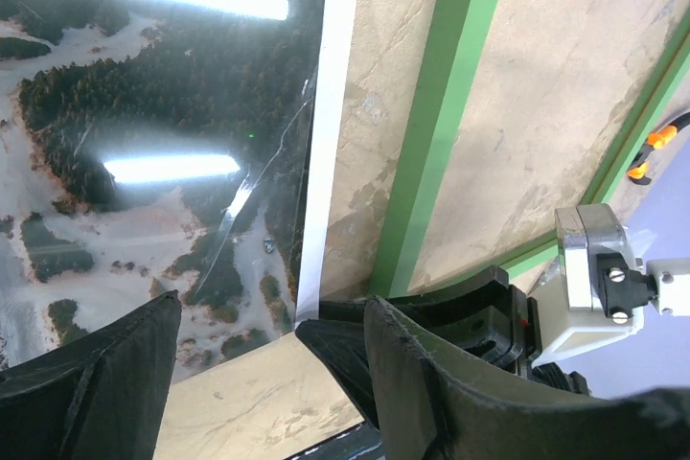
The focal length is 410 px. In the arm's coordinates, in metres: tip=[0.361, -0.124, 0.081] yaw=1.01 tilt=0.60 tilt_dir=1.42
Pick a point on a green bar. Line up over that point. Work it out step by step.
Green bar: pixel (419, 182)
Where the gripper would land: (206, 220)
Error right in the image ~ 0.125 m
Error up in the image ~ -0.008 m (as if seen from straight overhead; perspective puts the point's pixel above the landing spot)
Image right, in the arm's axes = (cos(yaw), sin(yaw)) = (cos(1.01), sin(1.01)) = (0.532, 0.847)
Image up, in the arm's axes = (-sin(yaw), cos(yaw)) = (-0.847, 0.532)
Move = error right * image right + error up * image up = 0.125 * (0.532, 0.847) + (-0.008) * (-0.847, 0.532) = (0.073, 0.102) m
Goal = tip + move = (0.361, -0.124) + (0.073, 0.102) = (0.434, -0.022) m
Length of the move = sqrt(0.073**2 + 0.102**2) = 0.125 m
Lined up already (within 0.02 m)? 0.125 >= 0.02, so no
